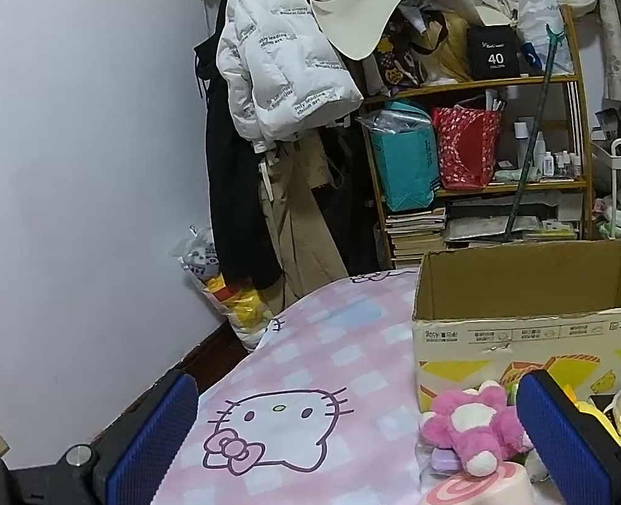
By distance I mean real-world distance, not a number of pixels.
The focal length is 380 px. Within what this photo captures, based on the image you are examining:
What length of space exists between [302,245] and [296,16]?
0.710 m

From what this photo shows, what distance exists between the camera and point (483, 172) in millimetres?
1044

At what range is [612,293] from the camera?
343mm

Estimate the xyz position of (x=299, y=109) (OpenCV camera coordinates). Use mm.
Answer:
(-31, -331, 843)

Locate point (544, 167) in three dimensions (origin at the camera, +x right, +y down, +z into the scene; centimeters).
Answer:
(72.8, -27.6, 101.2)

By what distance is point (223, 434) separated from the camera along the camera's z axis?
0.386 m

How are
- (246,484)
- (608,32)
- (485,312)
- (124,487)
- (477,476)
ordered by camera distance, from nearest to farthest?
(124,487)
(477,476)
(246,484)
(485,312)
(608,32)

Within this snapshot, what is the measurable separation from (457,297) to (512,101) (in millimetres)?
1083

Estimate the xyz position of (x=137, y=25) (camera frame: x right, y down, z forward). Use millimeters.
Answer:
(-620, -774, 1045)

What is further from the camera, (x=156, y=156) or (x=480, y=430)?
(x=156, y=156)

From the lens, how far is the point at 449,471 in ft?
0.800

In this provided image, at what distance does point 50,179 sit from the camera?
857mm

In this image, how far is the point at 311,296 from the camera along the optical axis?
0.710 metres

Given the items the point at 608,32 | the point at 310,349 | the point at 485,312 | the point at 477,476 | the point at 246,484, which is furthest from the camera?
the point at 608,32

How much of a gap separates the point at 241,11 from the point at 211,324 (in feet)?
3.423

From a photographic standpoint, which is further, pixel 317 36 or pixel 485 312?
pixel 317 36

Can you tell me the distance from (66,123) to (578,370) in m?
1.223

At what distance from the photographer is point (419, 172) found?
1.083 meters

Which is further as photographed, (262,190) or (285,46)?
(262,190)

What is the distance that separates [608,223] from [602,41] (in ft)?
2.235

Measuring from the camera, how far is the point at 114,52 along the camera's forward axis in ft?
3.242

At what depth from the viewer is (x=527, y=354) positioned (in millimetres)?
264

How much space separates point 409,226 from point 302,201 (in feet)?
1.144
